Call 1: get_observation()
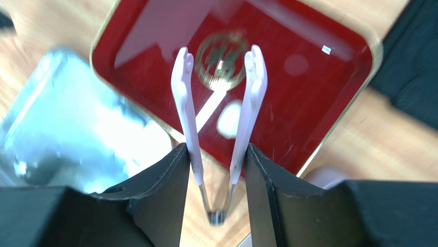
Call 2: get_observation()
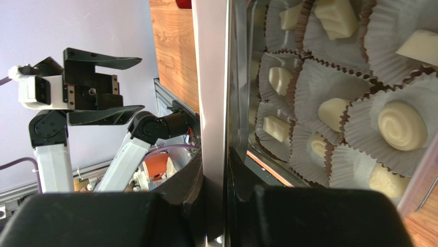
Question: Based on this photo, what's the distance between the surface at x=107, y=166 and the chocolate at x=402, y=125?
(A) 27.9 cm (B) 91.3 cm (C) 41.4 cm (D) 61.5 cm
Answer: (B)

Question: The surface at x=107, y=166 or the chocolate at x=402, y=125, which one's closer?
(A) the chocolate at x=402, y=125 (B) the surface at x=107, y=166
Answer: (A)

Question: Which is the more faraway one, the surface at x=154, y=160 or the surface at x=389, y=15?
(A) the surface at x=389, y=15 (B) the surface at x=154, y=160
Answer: (B)

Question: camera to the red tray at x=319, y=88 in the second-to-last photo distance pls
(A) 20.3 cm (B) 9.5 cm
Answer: (A)

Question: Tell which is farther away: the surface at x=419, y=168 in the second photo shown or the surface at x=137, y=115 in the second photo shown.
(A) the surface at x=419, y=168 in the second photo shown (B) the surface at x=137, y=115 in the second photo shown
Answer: (B)

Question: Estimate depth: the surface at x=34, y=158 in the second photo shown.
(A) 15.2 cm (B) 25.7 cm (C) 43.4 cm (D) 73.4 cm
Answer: (D)

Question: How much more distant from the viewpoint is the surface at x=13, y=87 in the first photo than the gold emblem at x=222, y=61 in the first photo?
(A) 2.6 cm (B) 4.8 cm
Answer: (B)

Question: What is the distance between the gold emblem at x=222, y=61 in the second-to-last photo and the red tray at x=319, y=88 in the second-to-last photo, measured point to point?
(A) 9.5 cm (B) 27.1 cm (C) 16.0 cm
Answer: (A)

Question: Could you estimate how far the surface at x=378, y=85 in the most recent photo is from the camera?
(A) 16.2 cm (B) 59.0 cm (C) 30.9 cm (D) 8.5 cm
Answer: (A)

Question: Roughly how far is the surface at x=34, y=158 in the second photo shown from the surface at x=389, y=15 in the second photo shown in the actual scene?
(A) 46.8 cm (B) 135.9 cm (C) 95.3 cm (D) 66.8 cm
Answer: (C)

